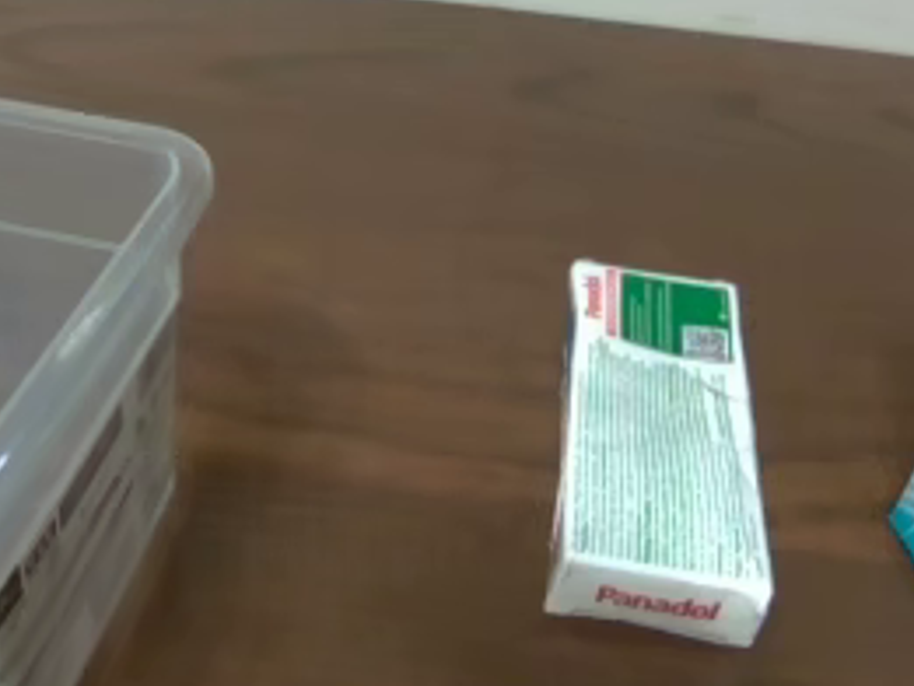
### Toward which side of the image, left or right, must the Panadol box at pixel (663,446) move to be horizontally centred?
left

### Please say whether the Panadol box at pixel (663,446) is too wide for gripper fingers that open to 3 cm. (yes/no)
yes

